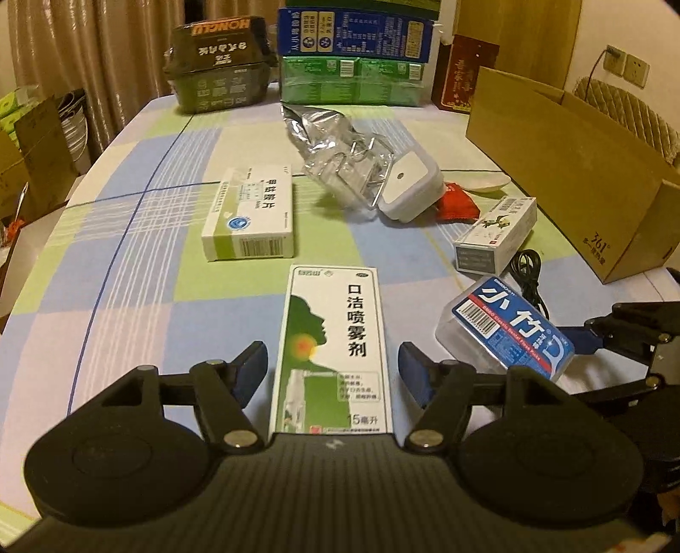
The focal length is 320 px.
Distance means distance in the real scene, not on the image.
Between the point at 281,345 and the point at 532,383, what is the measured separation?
0.111 meters

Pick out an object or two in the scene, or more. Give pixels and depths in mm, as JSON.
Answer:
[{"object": "open cardboard box", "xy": [574, 170], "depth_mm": 252}, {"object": "white ointment box", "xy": [495, 234], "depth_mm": 223}]

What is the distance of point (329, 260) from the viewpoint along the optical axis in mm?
244

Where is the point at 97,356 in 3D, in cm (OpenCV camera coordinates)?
(-16.2, 5.8, 16.7)

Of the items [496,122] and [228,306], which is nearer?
[228,306]

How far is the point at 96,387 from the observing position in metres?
0.152

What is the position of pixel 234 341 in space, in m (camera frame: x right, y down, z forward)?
(-0.062, 0.043, 0.188)

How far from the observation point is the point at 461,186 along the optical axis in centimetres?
33.7

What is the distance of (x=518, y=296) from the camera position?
0.177 m

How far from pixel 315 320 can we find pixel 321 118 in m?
0.281

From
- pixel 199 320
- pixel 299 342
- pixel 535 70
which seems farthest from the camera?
pixel 535 70

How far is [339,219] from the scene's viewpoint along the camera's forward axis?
28.1 centimetres

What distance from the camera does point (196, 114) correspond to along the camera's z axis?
474 mm

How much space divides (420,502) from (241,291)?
0.194 m

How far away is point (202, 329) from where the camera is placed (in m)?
0.192

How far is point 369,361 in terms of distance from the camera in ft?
0.474

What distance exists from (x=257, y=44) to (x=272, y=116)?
138 millimetres

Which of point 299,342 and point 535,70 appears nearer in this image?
point 299,342
